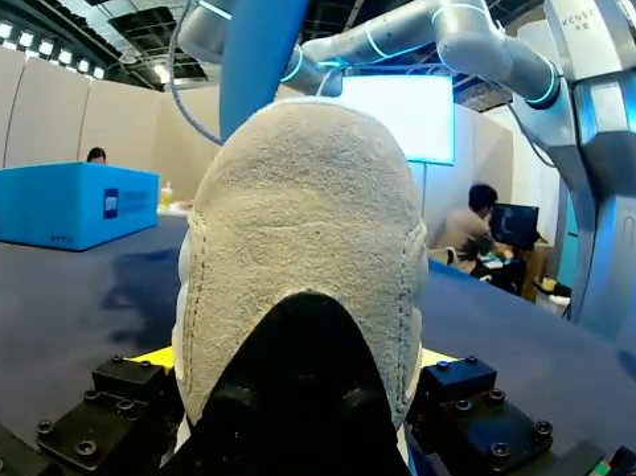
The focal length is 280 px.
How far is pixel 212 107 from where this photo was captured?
2.289 meters

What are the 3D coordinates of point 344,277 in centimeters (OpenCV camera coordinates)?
(0.6, 0.9, 6.6)

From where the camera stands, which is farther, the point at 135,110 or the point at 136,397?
the point at 135,110

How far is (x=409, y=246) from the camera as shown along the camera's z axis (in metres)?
0.072

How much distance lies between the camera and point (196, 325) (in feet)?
0.210

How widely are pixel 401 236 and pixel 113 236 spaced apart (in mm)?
535

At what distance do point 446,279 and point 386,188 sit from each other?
377 millimetres

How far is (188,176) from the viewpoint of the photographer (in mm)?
2367

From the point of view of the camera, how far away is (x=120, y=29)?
9.150 feet

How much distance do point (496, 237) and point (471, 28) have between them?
243.4 centimetres

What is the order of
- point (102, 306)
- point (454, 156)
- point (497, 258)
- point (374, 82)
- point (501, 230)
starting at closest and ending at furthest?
point (102, 306)
point (454, 156)
point (374, 82)
point (497, 258)
point (501, 230)

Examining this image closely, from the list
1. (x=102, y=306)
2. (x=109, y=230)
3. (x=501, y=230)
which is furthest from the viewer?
(x=501, y=230)

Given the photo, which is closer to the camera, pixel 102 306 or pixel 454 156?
pixel 102 306

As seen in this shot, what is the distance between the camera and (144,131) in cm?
223.1

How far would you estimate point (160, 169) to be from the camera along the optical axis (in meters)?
2.360

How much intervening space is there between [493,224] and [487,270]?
0.747 meters

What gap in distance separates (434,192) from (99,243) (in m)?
2.151

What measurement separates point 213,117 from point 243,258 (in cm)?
267.4

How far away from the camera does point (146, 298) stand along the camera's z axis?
0.723 ft

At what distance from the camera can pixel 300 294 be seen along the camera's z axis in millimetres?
63

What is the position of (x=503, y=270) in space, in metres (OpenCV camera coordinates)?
(1.498, 0.257, 1.889)

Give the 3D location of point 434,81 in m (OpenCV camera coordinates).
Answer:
(0.832, -1.084, 1.612)

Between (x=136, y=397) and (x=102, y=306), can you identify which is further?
(x=102, y=306)
